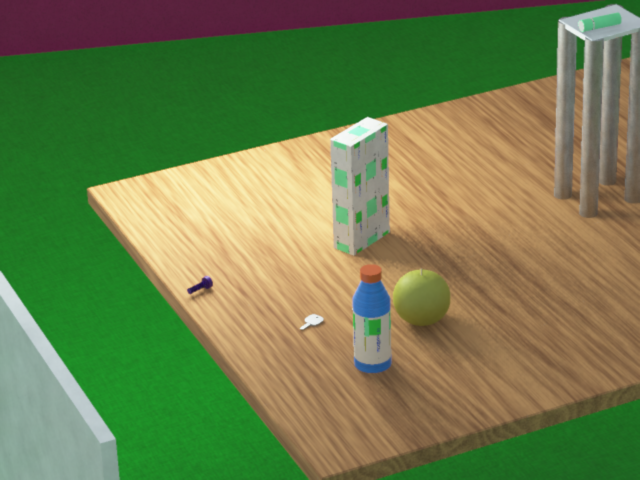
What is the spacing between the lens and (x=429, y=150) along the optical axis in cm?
372.1

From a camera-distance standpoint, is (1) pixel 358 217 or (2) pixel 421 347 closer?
(2) pixel 421 347

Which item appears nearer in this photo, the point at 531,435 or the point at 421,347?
the point at 421,347

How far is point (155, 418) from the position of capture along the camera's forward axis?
4392 millimetres

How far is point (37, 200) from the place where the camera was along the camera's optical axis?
5.186m

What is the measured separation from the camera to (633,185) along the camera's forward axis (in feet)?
11.568

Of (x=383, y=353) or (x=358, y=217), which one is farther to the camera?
(x=358, y=217)

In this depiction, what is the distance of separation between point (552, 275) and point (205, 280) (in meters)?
0.524

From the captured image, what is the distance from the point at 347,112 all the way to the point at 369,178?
7.054ft

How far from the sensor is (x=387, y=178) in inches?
135.19

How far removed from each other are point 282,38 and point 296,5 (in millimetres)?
99

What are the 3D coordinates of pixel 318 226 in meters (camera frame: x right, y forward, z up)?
(-0.002, 3.509, 0.021)

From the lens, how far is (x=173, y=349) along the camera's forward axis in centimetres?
460.9

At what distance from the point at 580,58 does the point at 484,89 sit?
1.012 ft

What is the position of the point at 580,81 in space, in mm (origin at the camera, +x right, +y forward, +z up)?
(461, 3931, 281)

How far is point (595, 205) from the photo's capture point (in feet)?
11.479

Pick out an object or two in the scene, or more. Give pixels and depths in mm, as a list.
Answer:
- battery (600,22): 3378 mm

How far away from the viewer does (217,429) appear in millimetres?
4353
